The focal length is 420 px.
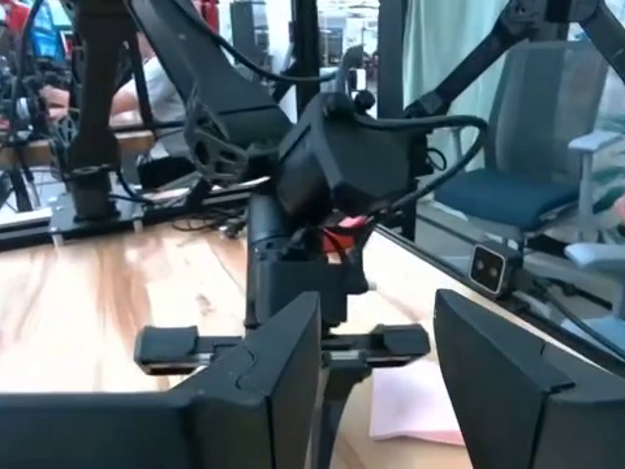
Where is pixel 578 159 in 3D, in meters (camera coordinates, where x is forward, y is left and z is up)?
(1.865, -1.242, 0.349)

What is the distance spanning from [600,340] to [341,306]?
10.33 inches

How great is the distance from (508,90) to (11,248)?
210.1cm

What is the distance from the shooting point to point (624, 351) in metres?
0.339

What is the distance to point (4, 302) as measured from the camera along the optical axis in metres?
0.492

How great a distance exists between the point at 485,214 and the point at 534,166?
46.6 cm

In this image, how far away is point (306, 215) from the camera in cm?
27.6

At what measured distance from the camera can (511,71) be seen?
198.3 centimetres

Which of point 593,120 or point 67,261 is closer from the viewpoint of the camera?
point 67,261

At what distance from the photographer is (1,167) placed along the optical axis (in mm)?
1463

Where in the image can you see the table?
[429, 289]

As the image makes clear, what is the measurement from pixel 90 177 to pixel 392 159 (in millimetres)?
547

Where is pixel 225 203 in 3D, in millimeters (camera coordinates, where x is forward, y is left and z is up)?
(748, 149, 53)

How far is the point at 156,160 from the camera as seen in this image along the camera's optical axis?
678 mm

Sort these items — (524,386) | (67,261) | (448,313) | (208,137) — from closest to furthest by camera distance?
(524,386) → (448,313) → (208,137) → (67,261)

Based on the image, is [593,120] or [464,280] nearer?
[464,280]

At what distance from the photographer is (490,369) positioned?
73 mm

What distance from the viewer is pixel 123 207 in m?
0.701
